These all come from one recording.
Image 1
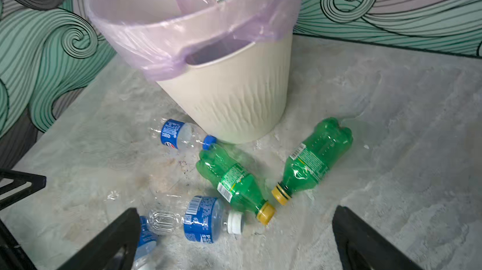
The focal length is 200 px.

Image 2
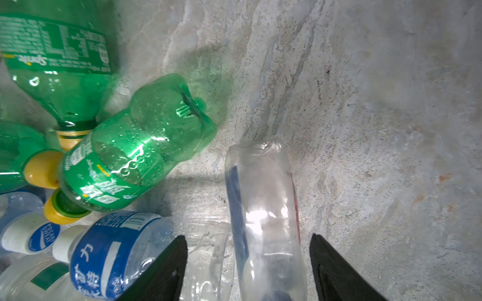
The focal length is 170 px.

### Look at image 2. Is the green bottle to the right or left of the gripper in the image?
left

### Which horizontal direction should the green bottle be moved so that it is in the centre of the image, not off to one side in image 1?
left

